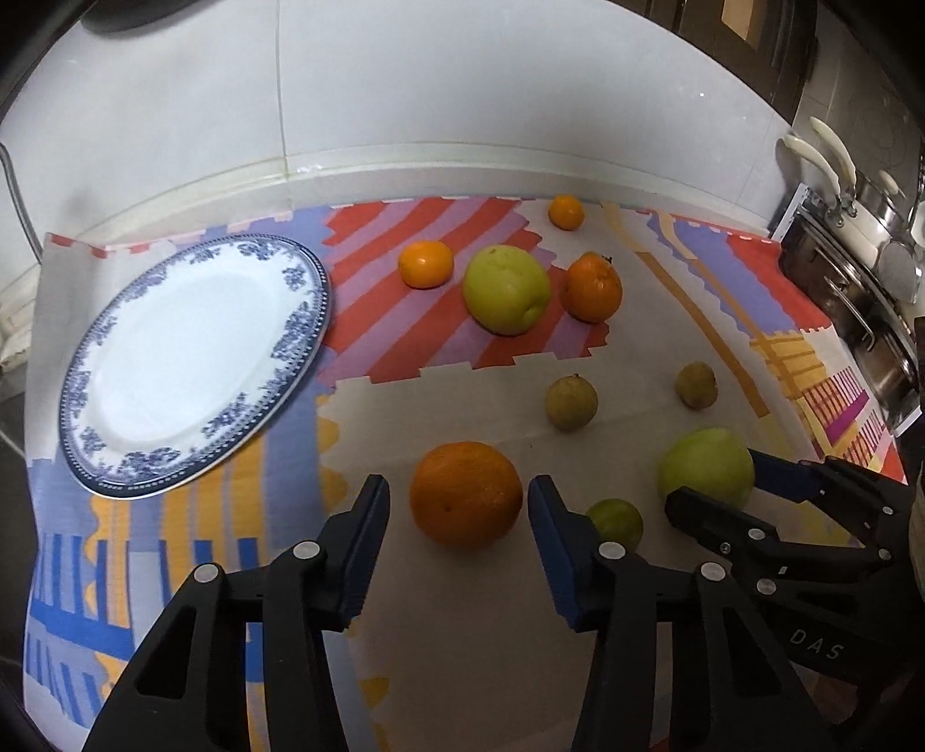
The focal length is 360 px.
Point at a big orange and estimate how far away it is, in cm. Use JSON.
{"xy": [467, 491], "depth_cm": 11.2}
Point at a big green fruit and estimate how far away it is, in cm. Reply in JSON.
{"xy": [506, 286], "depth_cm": 17.4}
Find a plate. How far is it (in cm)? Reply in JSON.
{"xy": [203, 346], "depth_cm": 17.5}
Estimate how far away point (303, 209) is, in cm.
25.8
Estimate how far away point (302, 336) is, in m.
0.173
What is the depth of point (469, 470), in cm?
11.5
